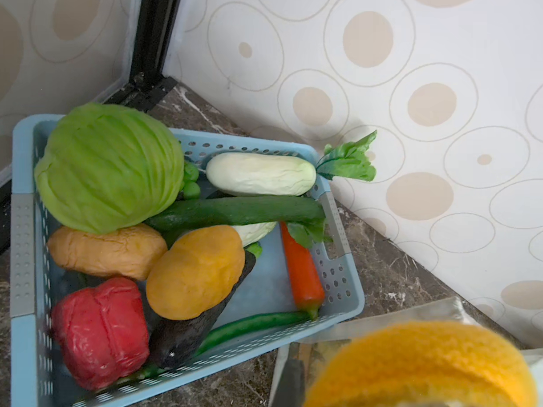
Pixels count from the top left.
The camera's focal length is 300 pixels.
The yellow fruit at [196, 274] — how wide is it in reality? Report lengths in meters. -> about 0.060 meters
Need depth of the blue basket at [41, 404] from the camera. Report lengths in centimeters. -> about 17.7 centimeters
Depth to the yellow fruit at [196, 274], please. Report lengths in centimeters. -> about 23.9 centimeters
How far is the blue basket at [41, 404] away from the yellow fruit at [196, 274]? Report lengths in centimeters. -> about 11.0 centimeters
